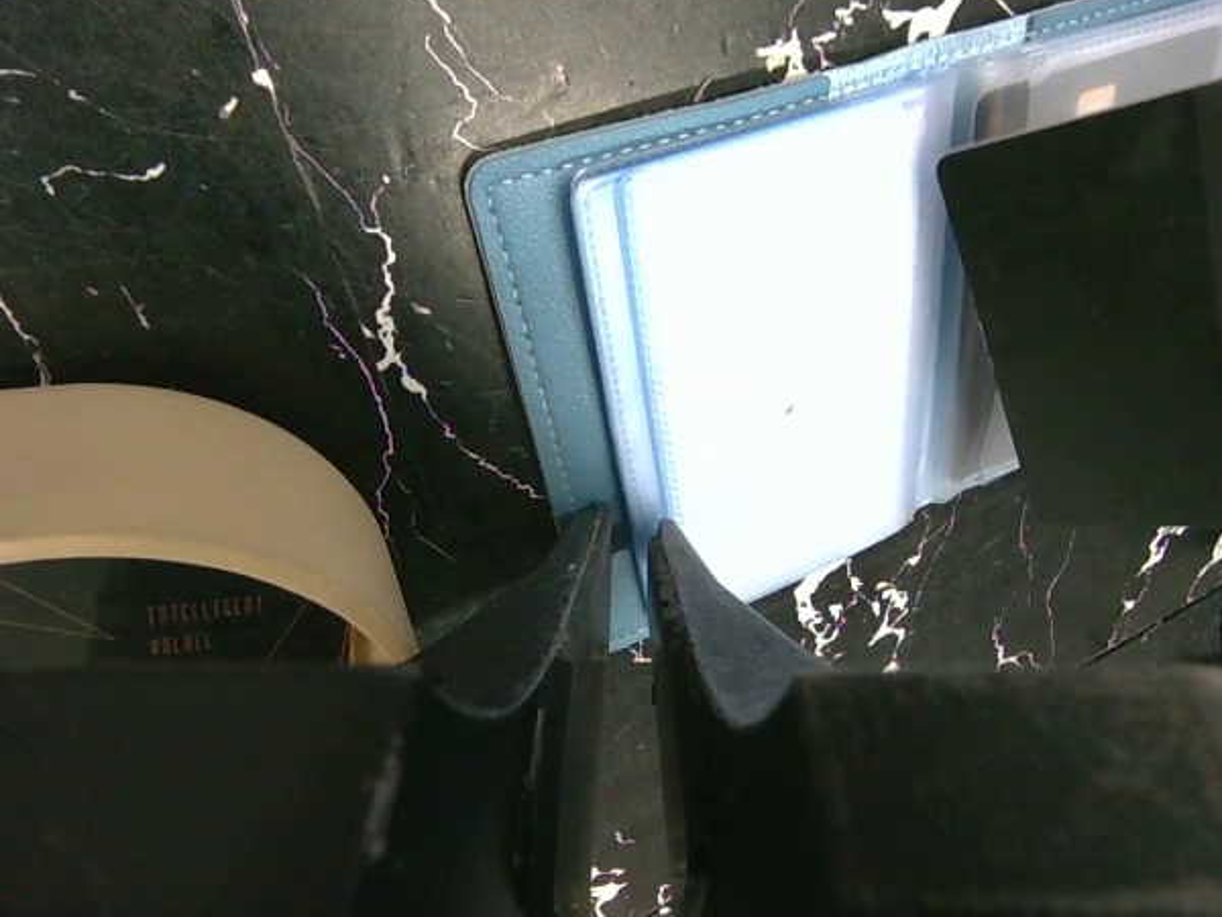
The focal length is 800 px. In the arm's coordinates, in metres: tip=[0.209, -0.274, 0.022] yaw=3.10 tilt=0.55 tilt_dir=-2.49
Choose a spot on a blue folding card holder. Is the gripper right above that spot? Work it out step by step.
Blue folding card holder: pixel (740, 325)
Going straight down, the gripper lands at: (624, 531)
Gap right in the image ≈ 0.020 m
Gap up in the image ≈ 0.040 m
Image right, in the arm's axes = (cos(yaw), sin(yaw)) = (cos(3.10), sin(3.10)) = (-0.999, 0.042)
Image up, in the arm's axes = (-sin(yaw), cos(yaw)) = (-0.042, -0.999)
Move = gap right × image right + gap up × image up = 0.020 × (-0.999, 0.042) + 0.040 × (-0.042, -0.999) = (-0.022, -0.039) m
Target = tip + move = (0.209, -0.274) + (-0.022, -0.039) = (0.187, -0.313) m
Distance to move = √((-0.022)² + (-0.039)²) = 0.045 m
Lined up (within 0.02 m)? 0.045 ≥ 0.02, so no
